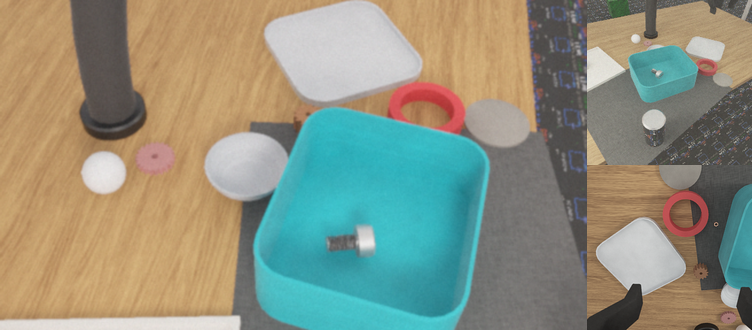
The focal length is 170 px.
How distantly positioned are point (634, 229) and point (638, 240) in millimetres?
34

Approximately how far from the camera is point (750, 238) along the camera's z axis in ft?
1.350

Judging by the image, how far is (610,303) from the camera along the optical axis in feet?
1.874

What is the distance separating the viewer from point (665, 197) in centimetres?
39.3

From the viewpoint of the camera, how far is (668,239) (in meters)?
0.430

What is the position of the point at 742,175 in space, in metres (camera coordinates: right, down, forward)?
(0.159, -0.155, 0.353)

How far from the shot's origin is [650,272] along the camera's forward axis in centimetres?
49.2

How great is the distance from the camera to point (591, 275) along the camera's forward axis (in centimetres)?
52.4

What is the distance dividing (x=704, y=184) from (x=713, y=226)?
10.3cm

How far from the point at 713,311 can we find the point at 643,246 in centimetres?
31.6

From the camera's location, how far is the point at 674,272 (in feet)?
1.585

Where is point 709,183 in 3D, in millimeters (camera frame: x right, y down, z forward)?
(89, -144, 367)

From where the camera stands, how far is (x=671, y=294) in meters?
0.528

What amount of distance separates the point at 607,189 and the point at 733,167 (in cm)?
29.0

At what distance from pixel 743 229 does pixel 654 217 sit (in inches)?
8.73

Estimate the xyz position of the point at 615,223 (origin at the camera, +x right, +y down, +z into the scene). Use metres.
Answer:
(-0.139, -0.063, 0.437)

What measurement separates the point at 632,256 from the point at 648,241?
6.6 cm

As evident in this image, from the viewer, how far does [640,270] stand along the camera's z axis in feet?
1.615
